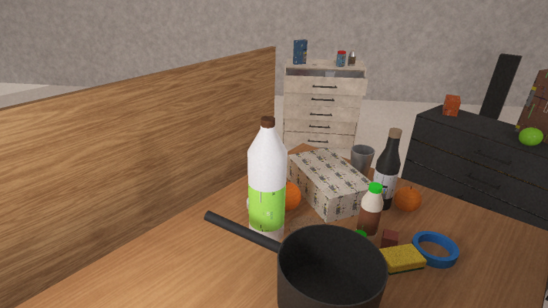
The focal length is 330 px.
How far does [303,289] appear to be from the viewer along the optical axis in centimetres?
68.9

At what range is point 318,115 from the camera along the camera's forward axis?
257.8 cm

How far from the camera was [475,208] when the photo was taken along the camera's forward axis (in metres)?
0.958

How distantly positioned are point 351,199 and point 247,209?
28.2cm

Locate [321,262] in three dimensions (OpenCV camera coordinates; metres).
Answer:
(0.107, 0.244, 0.749)

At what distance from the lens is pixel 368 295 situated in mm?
681

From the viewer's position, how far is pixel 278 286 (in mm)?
621

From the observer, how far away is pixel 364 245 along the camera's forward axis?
675 millimetres

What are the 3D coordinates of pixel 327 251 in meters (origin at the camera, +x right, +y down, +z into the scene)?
(0.116, 0.215, 0.733)

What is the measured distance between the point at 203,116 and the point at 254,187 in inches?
16.78

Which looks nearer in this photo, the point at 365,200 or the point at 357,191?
the point at 365,200

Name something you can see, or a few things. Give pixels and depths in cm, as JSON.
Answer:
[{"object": "bottle", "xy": [371, 210], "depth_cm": 78.7}, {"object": "cube", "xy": [389, 239], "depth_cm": 78.9}, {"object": "pot", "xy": [324, 278], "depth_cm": 71.6}]

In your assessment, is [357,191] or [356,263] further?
[357,191]

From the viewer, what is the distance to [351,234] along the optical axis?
0.691 meters

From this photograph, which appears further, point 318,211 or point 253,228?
point 318,211

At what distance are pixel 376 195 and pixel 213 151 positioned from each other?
0.593 metres

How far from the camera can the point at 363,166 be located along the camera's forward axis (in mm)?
1009

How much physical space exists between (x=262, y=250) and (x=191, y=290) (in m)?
0.188
